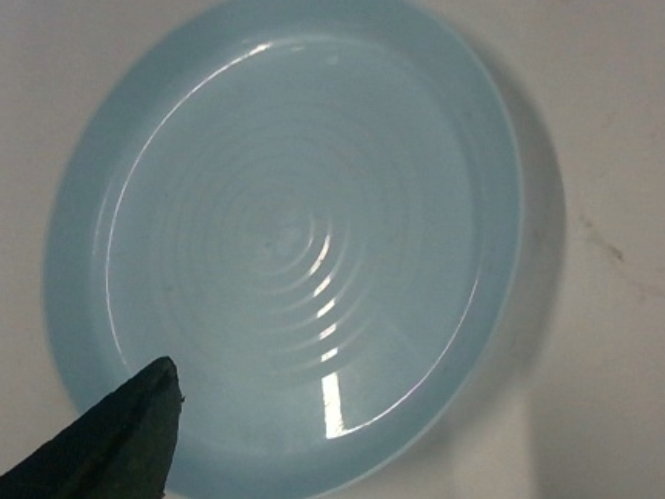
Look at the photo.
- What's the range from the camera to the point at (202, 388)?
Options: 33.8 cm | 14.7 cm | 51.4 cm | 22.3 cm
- 22.3 cm
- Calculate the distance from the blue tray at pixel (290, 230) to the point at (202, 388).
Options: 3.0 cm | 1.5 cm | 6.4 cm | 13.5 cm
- 6.4 cm
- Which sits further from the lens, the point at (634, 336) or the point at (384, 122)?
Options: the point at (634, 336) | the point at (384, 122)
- the point at (384, 122)
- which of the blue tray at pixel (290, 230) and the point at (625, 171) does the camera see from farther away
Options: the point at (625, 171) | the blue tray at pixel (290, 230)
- the blue tray at pixel (290, 230)
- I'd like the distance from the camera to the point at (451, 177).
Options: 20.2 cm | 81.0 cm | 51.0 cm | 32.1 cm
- 20.2 cm
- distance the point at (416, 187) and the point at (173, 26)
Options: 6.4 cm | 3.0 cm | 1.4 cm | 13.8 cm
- 13.8 cm
